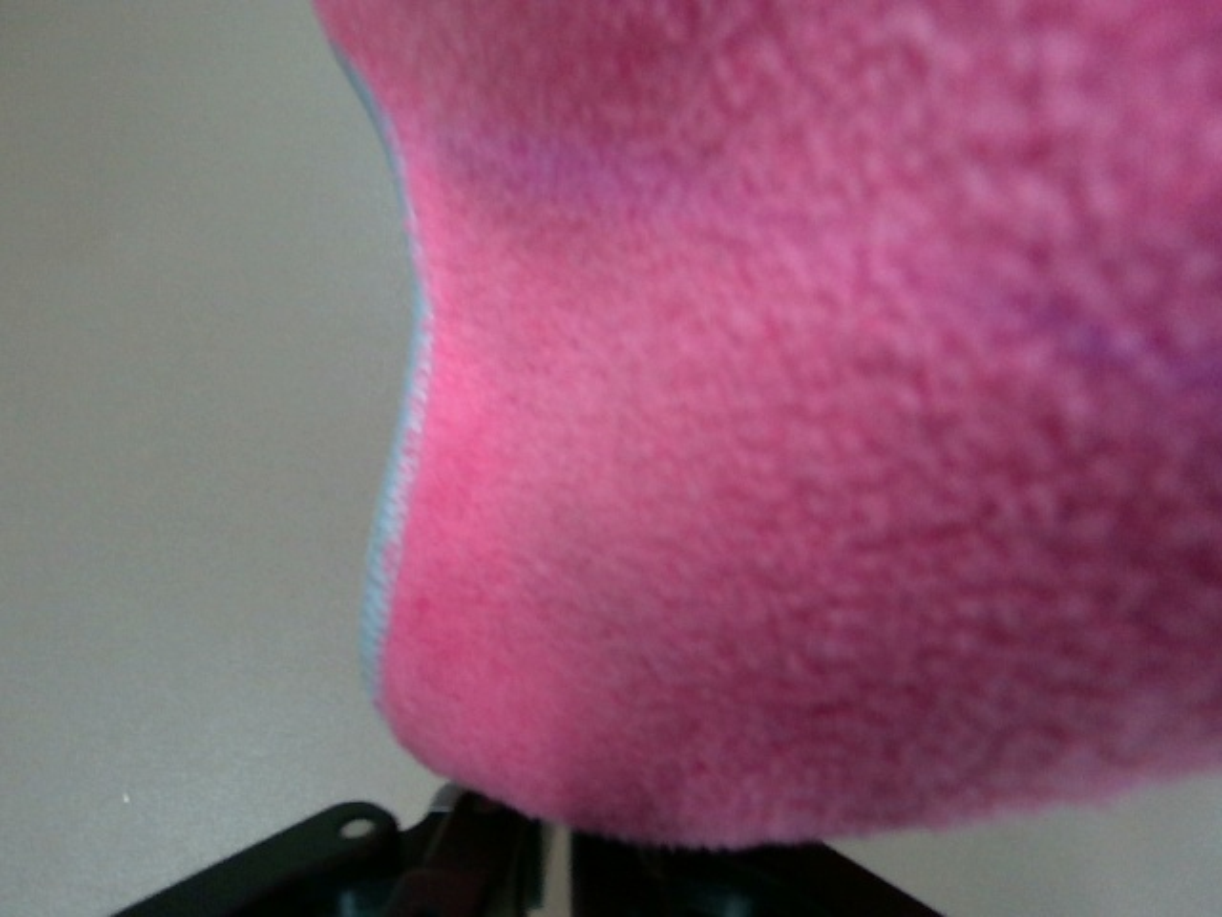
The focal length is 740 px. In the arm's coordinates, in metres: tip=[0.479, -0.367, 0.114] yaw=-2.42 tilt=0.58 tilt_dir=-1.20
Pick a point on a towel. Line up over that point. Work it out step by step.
Towel: pixel (802, 423)
Where the gripper would land: (570, 746)
Offset right in the image ≈ 0.003 m
Offset up in the image ≈ 0.016 m
Image right, in the arm's axes = (cos(yaw), sin(yaw)) = (cos(-2.42), sin(-2.42)) = (-0.751, -0.661)
Image up, in the arm's axes = (-sin(yaw), cos(yaw)) = (0.661, -0.751)
Move = offset right × image right + offset up × image up = 0.003 × (-0.751, -0.661) + 0.016 × (0.661, -0.751) = (0.008, -0.014) m
Target = tip + move = (0.479, -0.367) + (0.008, -0.014) = (0.487, -0.381) m
Length of the move = √(0.008² + (-0.014)²) = 0.016 m
Lined up before the move (within 0.02 m)? 0.016 < 0.02, so yes
